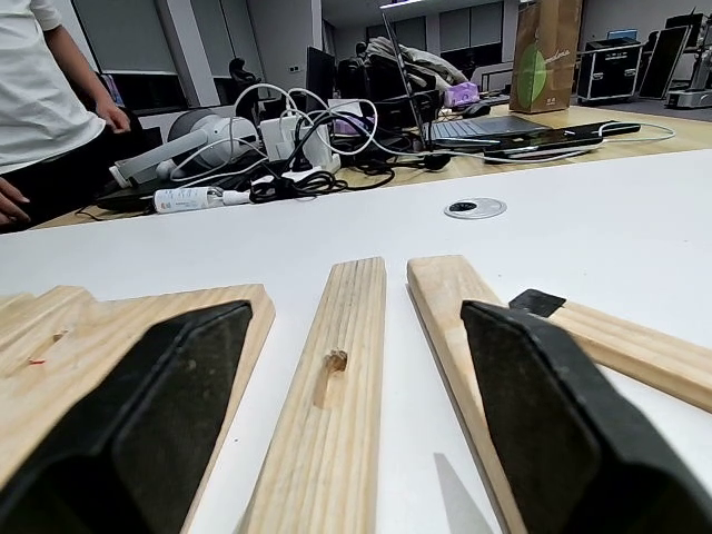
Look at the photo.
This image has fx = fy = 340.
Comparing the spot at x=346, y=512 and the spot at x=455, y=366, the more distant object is the spot at x=455, y=366.
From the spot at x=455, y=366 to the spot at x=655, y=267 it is 16.6 cm.
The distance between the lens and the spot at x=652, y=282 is 19.4 cm.
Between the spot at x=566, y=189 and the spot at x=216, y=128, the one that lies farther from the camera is the spot at x=216, y=128.
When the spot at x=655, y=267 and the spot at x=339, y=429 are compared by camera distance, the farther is the spot at x=655, y=267.
